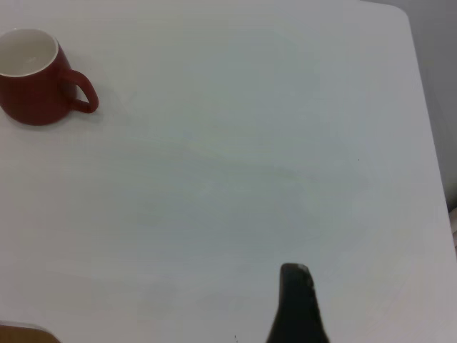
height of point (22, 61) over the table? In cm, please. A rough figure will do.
About 6 centimetres
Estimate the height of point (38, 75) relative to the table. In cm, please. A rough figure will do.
About 9 centimetres
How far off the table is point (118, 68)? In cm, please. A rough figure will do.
About 0 centimetres
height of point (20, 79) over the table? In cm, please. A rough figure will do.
About 9 centimetres
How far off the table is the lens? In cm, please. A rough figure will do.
About 46 centimetres
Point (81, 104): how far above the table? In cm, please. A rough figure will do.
About 2 centimetres
